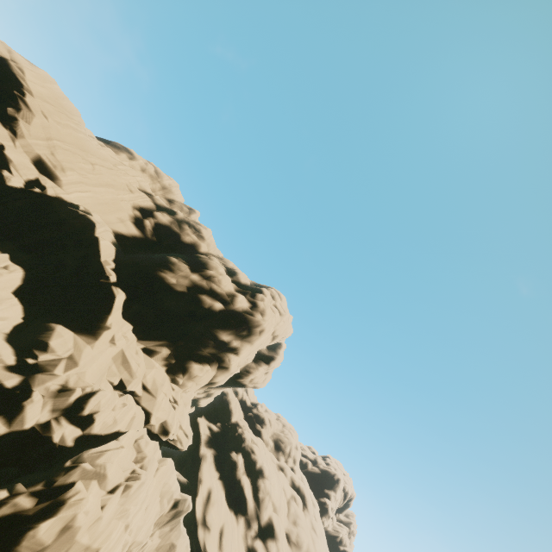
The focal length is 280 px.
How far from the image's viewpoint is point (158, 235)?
96.4 feet

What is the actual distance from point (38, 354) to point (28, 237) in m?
9.20

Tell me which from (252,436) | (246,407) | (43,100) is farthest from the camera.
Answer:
(246,407)

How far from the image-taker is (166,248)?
29641mm

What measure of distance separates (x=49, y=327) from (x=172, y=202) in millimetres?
26874

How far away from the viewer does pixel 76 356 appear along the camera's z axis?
47.9 feet

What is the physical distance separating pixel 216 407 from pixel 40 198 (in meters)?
37.5

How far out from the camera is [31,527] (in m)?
9.97

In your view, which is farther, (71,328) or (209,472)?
(209,472)

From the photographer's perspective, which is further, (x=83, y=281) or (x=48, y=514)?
(x=83, y=281)

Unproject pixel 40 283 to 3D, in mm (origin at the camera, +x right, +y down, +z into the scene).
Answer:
(-14450, 449, 16906)

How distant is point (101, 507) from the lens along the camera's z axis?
474 inches

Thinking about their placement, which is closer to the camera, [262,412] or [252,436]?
[252,436]

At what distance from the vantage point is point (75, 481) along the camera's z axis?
38.1 feet

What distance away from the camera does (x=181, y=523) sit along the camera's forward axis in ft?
62.8

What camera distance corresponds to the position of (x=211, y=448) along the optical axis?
119 ft

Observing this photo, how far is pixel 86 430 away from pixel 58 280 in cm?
981

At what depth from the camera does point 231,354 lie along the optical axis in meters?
24.5

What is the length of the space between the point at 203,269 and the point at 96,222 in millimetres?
8930

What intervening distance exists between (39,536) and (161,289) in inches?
571

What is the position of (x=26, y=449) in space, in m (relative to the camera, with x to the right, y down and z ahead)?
(-10.93, 7.61, 12.09)

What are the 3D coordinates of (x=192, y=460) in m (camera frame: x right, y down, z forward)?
(-10.39, 22.98, 34.44)

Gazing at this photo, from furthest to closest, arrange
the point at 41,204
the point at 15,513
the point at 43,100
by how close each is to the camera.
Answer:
the point at 43,100, the point at 41,204, the point at 15,513
